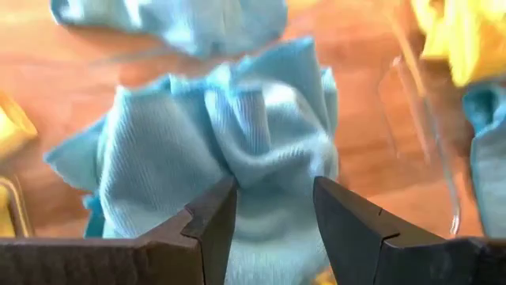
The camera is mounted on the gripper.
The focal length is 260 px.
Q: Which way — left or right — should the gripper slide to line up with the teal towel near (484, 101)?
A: right
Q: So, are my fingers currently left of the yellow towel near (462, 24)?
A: yes
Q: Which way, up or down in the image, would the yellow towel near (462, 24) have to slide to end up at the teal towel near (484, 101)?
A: down
